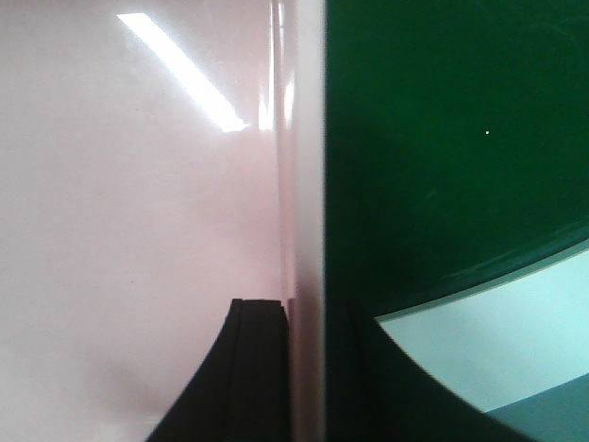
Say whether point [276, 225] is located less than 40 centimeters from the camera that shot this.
yep

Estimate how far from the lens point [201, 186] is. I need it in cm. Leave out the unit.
20.1

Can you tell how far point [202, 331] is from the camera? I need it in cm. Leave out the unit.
20.3

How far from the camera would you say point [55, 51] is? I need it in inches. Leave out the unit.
7.0

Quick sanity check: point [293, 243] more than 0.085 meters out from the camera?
yep

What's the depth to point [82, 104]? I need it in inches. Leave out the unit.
7.3

